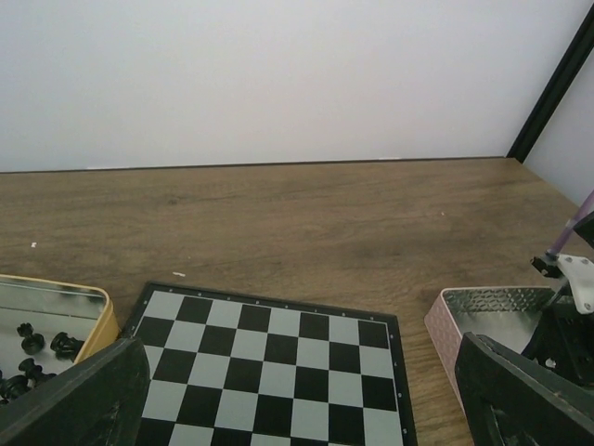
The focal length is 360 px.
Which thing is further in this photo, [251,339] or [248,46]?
[248,46]

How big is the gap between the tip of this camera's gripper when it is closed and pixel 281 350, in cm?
27.6

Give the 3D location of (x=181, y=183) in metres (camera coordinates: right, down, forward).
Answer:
(-0.189, -0.067, 0.575)

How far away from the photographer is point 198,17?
502 mm

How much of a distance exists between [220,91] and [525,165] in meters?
0.713

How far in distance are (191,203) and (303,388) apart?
321 millimetres

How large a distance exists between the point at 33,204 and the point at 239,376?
38.6 cm

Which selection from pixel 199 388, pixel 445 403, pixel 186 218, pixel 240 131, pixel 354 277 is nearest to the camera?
pixel 199 388

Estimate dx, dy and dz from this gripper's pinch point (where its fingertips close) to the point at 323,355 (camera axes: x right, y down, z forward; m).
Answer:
(0.022, 0.092, 0.262)

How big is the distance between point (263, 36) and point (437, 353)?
0.494 meters

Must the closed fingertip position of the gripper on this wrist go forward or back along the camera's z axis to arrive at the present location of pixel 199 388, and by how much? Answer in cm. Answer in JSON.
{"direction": "forward", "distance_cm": 22.1}

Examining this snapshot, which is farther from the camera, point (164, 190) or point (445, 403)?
point (164, 190)

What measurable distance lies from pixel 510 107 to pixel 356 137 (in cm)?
35.3

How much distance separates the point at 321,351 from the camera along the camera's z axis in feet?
1.184

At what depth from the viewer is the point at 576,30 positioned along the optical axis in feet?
2.272

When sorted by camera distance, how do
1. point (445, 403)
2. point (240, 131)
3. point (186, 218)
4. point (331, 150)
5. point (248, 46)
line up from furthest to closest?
point (331, 150)
point (240, 131)
point (248, 46)
point (186, 218)
point (445, 403)

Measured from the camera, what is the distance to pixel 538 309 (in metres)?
0.454

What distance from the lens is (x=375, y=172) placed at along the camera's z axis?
0.681 meters

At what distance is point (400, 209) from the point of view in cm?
59.9

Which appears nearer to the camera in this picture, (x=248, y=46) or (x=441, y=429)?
(x=441, y=429)

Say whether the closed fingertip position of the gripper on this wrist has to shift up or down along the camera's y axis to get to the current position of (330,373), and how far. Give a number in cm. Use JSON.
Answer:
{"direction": "down", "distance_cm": 10.5}

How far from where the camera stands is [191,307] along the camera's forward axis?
0.380 m

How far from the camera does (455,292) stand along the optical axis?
1.345ft

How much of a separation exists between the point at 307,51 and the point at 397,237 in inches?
12.78

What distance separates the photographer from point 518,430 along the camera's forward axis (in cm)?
7.7

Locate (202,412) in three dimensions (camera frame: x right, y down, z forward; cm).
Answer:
(-8.2, 15.5, 30.2)

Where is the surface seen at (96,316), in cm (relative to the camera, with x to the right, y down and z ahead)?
(-20.4, 9.0, 35.9)
